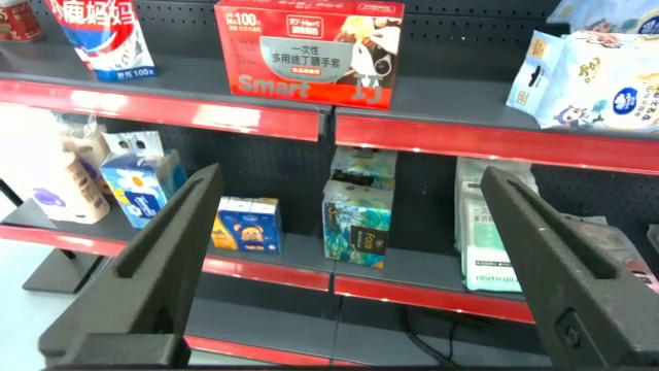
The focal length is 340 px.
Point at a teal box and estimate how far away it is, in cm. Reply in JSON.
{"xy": [358, 210], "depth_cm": 63.1}
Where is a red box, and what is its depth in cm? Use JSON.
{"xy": [308, 52], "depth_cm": 44.0}
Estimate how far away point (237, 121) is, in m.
0.487
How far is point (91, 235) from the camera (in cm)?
79.8
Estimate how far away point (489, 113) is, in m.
0.467
